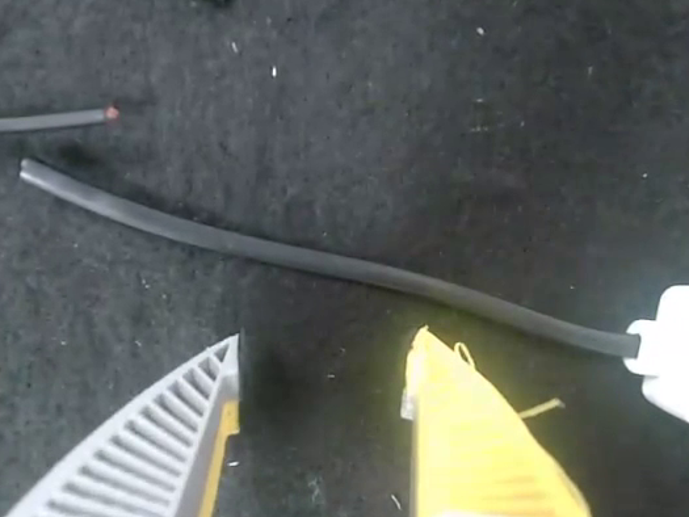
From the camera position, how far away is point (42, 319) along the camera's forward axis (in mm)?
125

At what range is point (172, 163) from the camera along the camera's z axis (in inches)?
4.93

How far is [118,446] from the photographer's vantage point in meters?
0.092

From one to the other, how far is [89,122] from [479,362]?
0.099m

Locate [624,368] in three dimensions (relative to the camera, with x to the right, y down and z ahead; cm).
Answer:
(6.4, 2.5, 14.2)

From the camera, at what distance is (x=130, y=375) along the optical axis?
128mm

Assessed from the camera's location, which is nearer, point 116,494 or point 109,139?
point 116,494

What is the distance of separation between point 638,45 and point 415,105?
5.2 centimetres

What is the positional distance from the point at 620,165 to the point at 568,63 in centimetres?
2.5

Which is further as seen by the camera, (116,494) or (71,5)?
(71,5)

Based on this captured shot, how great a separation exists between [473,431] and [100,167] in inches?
3.54

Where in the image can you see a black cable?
[326,267]

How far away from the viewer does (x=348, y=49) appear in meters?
0.128

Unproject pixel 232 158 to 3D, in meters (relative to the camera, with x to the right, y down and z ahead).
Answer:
(-0.024, -0.021, 0.127)

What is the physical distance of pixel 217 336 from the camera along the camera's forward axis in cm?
13.0

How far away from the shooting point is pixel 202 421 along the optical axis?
0.099m

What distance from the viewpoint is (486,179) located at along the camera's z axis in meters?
0.134

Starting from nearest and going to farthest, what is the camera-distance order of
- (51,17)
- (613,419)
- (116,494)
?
(116,494)
(51,17)
(613,419)
